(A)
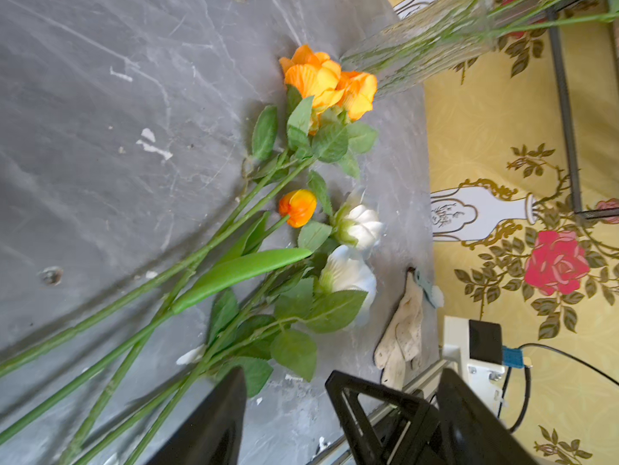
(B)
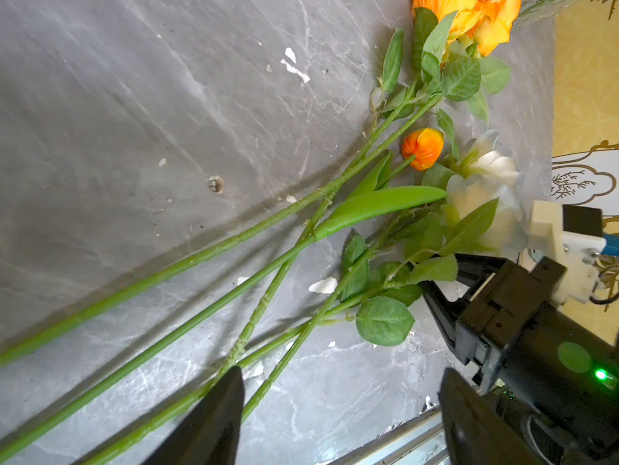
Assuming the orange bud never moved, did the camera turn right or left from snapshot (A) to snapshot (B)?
left
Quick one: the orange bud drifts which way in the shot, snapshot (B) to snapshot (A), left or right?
left
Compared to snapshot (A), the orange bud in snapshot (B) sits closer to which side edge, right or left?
right
